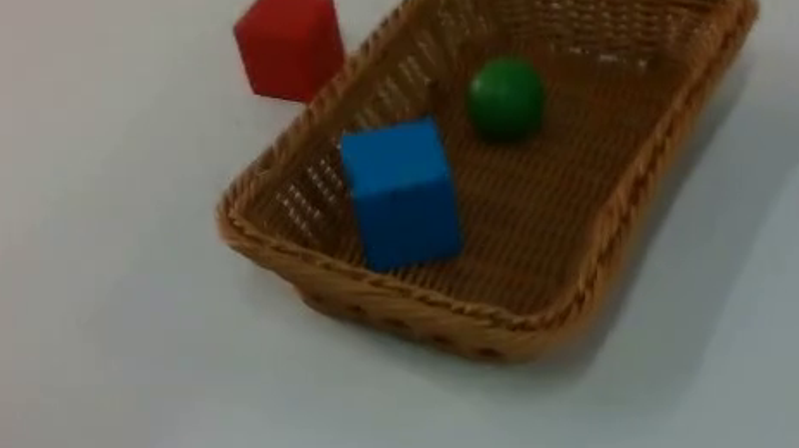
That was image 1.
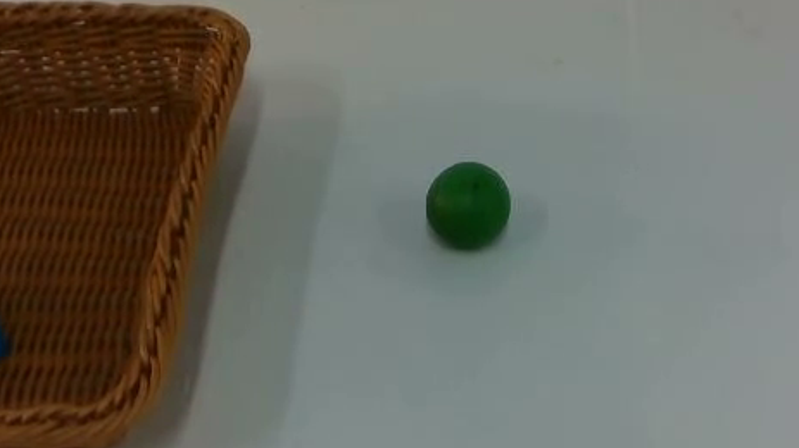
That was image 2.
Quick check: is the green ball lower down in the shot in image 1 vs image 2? no
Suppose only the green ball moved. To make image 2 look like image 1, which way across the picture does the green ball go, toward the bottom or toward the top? toward the top
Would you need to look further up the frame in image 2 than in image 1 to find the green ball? no
